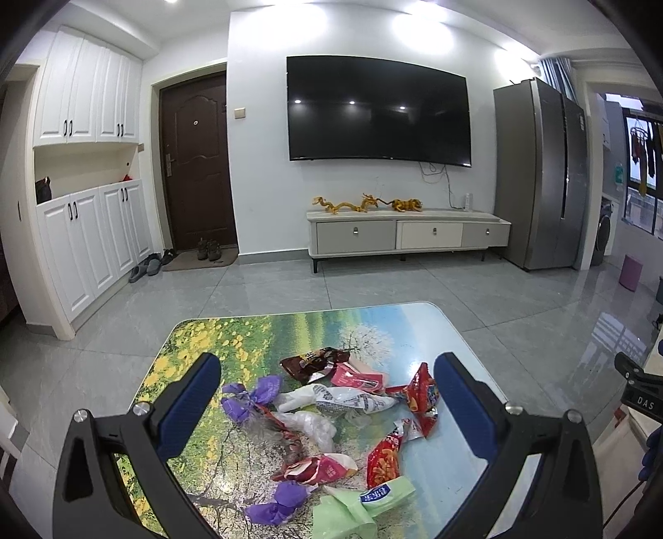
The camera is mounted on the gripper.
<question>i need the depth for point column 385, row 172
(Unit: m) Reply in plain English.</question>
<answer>The distance between the camera and point column 385, row 172 comes out to 1.92 m.</answer>
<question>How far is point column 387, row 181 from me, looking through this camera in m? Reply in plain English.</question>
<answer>Relative to the camera, point column 387, row 181 sits at a depth of 1.95 m.</answer>
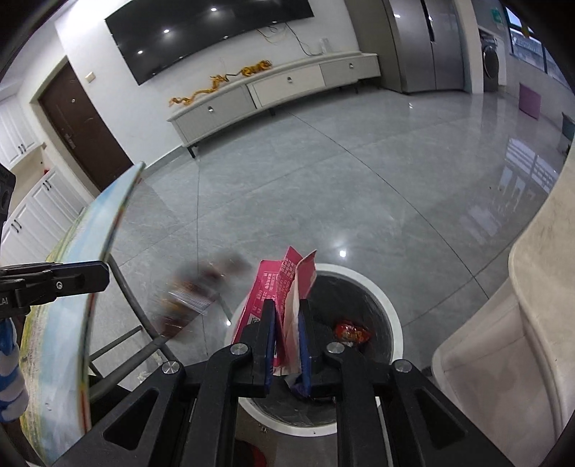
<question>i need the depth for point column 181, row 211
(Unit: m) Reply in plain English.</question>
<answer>The distance between the camera and point column 181, row 211 comes out to 1.13 m.</answer>
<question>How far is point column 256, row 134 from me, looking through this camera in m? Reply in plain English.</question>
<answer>Relative to the camera, point column 256, row 134 sits at a depth of 1.47 m.</answer>
